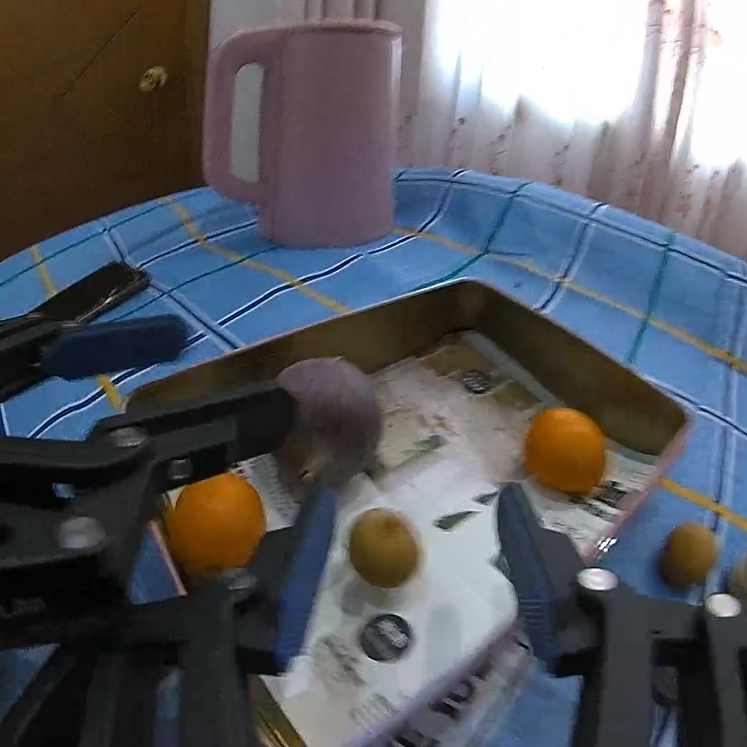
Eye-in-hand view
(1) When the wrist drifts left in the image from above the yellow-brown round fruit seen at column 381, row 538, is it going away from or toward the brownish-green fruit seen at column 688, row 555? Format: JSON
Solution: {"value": "away from"}
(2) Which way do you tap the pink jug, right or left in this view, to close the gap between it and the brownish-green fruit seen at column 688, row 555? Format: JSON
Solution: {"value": "right"}
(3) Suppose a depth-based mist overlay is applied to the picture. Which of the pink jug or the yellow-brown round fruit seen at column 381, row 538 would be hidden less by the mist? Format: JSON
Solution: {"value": "the yellow-brown round fruit"}
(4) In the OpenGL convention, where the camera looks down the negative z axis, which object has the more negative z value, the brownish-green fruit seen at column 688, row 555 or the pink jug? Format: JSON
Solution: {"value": "the pink jug"}
